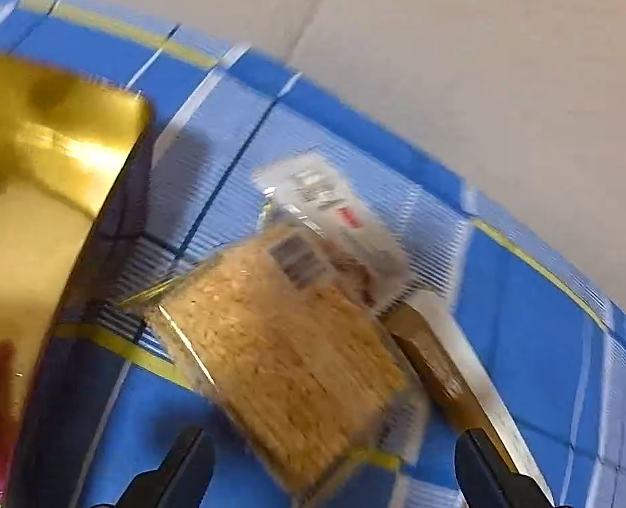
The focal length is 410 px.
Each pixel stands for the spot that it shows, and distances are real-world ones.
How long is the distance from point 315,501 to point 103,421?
9.3 centimetres

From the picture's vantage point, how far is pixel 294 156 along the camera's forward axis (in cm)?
21.4

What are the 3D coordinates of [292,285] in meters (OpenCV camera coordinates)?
(-0.008, 0.013, 0.164)

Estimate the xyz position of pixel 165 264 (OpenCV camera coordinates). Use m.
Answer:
(-0.063, 0.003, 0.169)

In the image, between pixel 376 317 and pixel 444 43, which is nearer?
pixel 376 317

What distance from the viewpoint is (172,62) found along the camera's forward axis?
0.684ft

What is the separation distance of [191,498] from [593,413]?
283mm

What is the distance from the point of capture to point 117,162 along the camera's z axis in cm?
16.6

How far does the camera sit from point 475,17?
0.201m

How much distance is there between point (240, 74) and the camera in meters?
0.221

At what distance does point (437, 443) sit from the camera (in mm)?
182

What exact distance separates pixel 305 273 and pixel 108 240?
8.2cm

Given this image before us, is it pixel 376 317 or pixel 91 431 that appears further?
pixel 376 317

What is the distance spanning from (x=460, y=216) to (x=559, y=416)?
147 millimetres

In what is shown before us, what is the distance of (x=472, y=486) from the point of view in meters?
0.084

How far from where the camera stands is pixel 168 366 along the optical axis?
153 millimetres

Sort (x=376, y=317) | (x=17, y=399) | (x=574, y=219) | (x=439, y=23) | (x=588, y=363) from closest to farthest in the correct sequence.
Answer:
(x=17, y=399)
(x=376, y=317)
(x=439, y=23)
(x=588, y=363)
(x=574, y=219)

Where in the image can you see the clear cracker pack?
(284,350)

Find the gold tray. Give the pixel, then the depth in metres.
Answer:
(96,149), 0.165 metres
